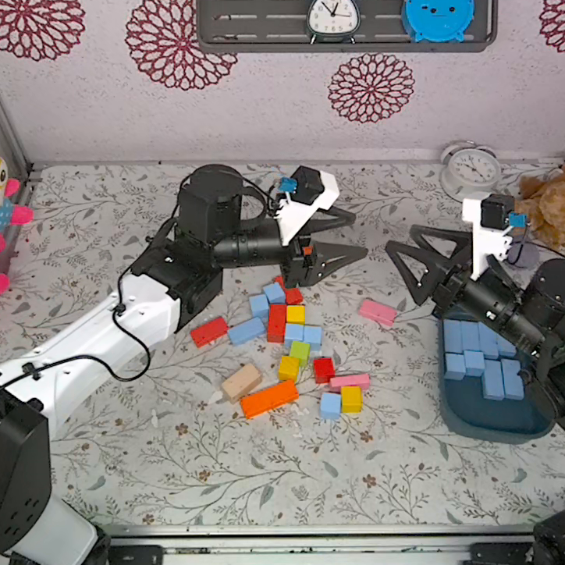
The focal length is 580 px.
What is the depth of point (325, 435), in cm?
87.8
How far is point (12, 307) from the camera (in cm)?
102.1
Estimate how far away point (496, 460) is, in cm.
85.3
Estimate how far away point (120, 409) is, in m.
0.907
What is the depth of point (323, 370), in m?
0.932
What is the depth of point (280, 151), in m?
1.272
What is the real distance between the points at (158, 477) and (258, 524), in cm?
15.7
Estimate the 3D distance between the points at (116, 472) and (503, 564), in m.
0.540
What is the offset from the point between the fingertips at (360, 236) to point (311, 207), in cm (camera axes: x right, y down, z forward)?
-6.5, -3.5, -8.6
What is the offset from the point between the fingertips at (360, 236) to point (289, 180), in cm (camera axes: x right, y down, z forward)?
-9.0, -6.2, -10.0
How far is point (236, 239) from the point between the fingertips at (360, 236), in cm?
15.9
